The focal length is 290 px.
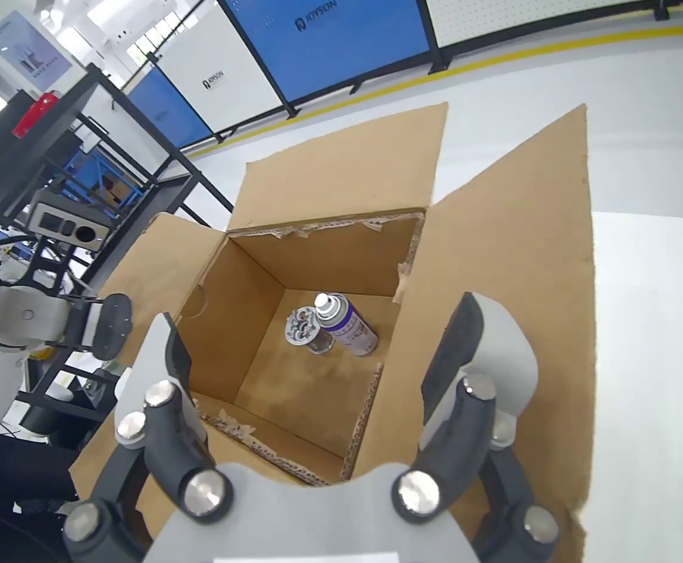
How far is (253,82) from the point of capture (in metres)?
2.725

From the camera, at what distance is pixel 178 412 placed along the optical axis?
0.072 meters

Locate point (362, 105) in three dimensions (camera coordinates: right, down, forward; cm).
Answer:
(16.0, -136.5, 225.1)

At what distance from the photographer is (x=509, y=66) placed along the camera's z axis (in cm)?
165.4

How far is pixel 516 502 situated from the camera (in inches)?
2.72

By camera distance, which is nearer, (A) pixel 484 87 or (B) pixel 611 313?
(B) pixel 611 313

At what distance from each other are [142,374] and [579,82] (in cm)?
201.4

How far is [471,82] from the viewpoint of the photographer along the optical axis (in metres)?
1.744

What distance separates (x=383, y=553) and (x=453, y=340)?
0.192 feet

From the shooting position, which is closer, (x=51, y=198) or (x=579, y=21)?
(x=51, y=198)

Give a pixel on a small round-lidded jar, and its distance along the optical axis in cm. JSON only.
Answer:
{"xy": [306, 327], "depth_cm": 37.5}

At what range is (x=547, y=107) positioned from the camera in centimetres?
135.9

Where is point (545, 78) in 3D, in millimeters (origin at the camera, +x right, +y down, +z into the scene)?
(1064, -1056, 1469)

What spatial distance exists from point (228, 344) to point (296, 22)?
2658 millimetres

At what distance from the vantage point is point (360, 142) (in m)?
0.322

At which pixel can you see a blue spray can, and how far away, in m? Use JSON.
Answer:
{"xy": [346, 326], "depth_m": 0.319}

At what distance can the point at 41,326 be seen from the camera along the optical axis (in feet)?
0.728

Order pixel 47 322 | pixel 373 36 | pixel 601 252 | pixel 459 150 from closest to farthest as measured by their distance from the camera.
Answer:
pixel 47 322, pixel 601 252, pixel 459 150, pixel 373 36

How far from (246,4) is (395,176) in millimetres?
2844
